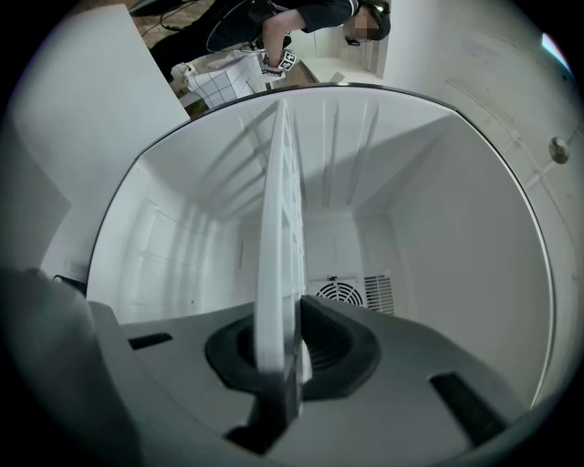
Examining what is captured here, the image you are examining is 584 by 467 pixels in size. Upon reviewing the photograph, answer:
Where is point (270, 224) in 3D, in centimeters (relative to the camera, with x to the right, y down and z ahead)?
(-1.1, -0.2, 6.5)

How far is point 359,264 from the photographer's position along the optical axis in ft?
0.738

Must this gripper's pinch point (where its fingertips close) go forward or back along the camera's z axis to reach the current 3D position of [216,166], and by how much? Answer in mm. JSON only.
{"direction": "forward", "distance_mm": 48}

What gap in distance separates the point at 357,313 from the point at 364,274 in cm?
17.3

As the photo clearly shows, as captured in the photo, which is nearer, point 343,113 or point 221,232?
point 343,113

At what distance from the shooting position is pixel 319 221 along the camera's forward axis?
26.8 centimetres

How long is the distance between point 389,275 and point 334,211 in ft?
0.512

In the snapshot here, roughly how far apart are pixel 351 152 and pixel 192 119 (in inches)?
7.25

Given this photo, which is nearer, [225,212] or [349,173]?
[349,173]

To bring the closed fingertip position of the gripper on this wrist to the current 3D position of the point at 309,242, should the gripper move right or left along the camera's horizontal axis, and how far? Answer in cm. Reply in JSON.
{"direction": "right", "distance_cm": 3.5}

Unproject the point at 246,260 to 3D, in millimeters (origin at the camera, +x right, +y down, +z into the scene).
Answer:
(-92, 59, 255)

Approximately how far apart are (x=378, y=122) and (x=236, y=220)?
0.927 ft

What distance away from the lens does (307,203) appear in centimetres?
24.2

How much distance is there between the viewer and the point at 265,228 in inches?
2.55

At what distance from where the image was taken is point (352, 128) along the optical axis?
0.118 m

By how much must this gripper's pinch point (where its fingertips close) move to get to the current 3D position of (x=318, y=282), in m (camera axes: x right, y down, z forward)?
(0.048, 0.036, 0.116)

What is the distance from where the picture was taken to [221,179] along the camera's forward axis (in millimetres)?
175

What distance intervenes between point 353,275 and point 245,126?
0.846 feet

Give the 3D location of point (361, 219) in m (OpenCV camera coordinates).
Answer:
(0.133, -0.021, 0.257)

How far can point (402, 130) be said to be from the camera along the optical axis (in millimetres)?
109

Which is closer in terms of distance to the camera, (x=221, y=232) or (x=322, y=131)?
(x=322, y=131)

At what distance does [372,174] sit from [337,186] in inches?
2.18

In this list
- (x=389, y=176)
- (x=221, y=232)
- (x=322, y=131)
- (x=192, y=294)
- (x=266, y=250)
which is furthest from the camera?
(x=221, y=232)

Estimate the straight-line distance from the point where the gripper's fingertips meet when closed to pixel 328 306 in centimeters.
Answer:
3.7

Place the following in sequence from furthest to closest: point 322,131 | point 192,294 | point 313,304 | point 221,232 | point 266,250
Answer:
point 221,232 > point 192,294 > point 322,131 > point 313,304 > point 266,250

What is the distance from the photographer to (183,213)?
8.06 inches

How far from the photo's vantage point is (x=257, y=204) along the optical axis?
236 millimetres
